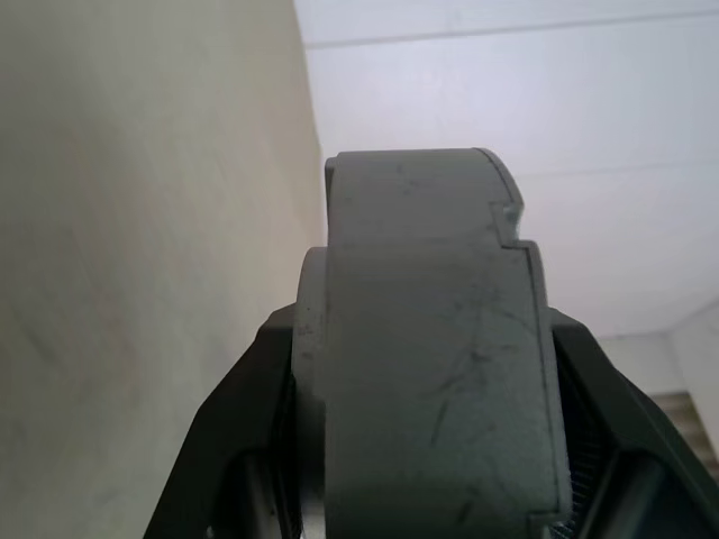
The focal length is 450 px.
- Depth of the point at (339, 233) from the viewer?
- 7.0 centimeters.
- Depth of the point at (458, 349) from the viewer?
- 6.1 centimeters.
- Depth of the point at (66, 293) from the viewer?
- 11.0 centimeters.
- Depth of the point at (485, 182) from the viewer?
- 7.7 centimeters.
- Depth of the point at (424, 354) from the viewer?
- 6.1 centimeters.
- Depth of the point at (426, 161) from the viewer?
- 8.0 centimeters.
